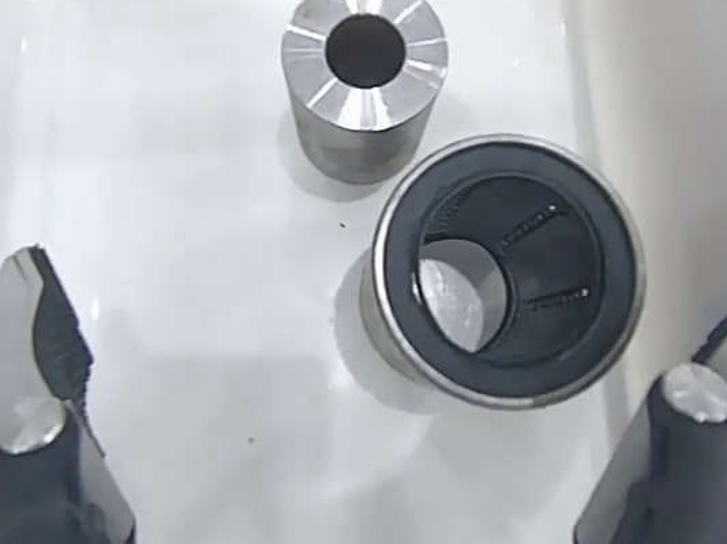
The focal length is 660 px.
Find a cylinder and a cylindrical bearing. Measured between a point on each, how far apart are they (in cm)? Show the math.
Cylinder: pixel (363, 48), depth: about 14.9 cm
Cylindrical bearing: pixel (551, 243), depth: about 13.4 cm
Gap in the image plane: about 5.9 cm
Depth gap = 14.9 - 13.4 = 1.5 cm
Total distance = sqrt(gap in the image plane^2 + depth gap^2) = sqrt(5.9^2 + 1.5^2) = 6.1 cm
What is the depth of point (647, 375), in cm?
17.6
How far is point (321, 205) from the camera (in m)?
0.19
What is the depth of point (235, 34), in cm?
20.0
